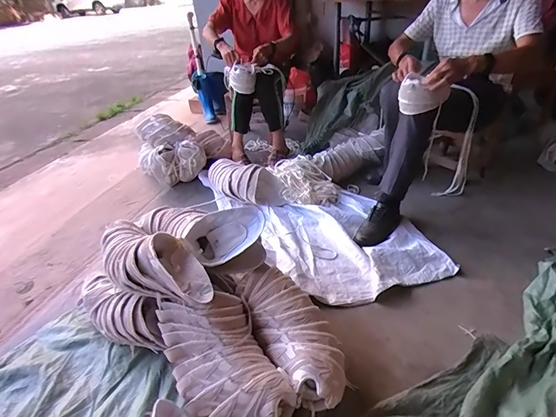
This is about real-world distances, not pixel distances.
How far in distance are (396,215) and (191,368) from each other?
977mm

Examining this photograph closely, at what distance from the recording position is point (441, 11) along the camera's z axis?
5.234ft

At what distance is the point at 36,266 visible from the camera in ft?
4.57

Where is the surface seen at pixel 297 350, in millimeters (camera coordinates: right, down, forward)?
(44, 333, 833)

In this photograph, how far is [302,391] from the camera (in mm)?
801

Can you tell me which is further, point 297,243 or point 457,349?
point 297,243

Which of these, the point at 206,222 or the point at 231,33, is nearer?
the point at 206,222

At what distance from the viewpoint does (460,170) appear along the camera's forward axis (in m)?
1.67

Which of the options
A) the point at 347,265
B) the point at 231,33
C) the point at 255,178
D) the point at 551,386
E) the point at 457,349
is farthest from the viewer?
the point at 231,33

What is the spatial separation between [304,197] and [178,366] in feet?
3.09

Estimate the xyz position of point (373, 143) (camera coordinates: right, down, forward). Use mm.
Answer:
(497, -341, 1878)

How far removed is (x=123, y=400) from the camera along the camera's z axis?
91.4 centimetres

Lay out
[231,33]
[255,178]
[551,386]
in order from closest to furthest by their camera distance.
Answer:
[551,386] < [255,178] < [231,33]

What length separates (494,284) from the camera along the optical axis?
46.74 inches

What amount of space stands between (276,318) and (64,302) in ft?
2.60

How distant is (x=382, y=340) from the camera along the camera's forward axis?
3.346 ft

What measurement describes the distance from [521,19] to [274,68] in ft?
3.77

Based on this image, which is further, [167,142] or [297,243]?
[167,142]

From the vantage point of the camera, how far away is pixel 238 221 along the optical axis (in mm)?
1019

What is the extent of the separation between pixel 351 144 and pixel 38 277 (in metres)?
1.57

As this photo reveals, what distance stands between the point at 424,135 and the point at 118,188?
1596 millimetres

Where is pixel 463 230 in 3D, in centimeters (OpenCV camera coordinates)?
(74.9, 8.8, 145.1)

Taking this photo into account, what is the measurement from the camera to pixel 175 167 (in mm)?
1860
